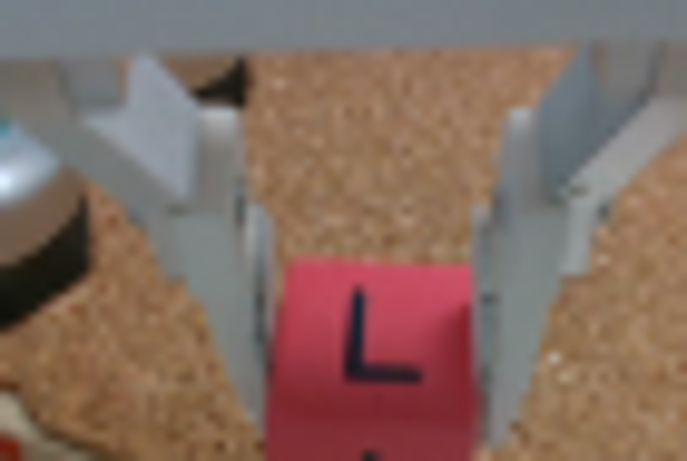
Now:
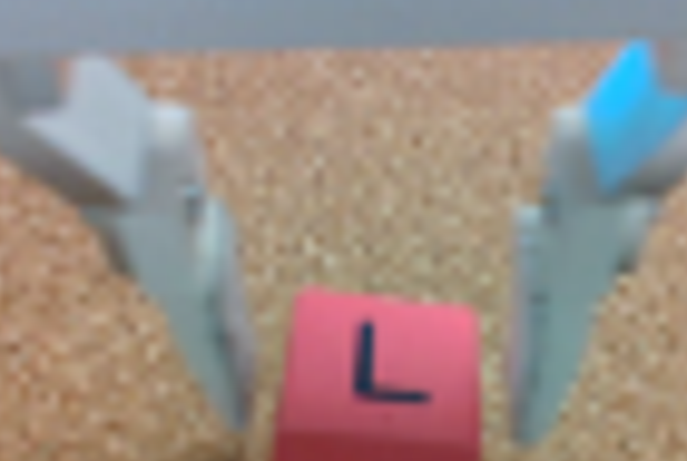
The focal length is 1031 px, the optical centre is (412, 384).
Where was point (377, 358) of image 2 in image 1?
moved
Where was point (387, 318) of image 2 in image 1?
moved
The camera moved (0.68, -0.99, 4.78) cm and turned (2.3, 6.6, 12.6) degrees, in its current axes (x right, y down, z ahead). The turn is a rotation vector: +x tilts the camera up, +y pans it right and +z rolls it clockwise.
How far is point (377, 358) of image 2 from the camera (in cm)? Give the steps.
Match in image 1: it moved, so can't triangulate
Estimated depth ≈ 17.6 cm
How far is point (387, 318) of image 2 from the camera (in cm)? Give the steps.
Match in image 1: it moved, so can't triangulate
Estimated depth ≈ 18.3 cm
